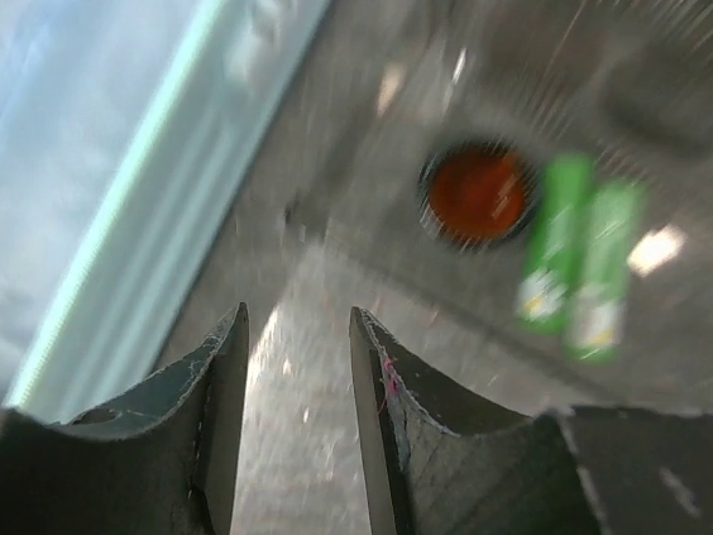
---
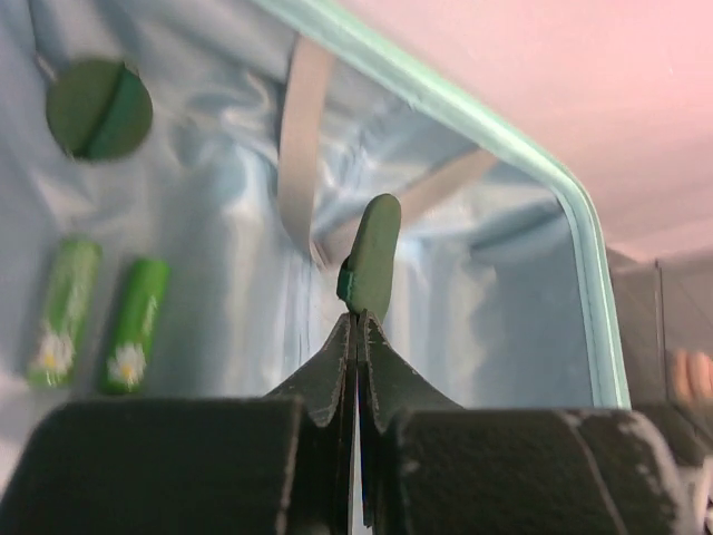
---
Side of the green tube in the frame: left.
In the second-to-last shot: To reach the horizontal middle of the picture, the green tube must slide left.
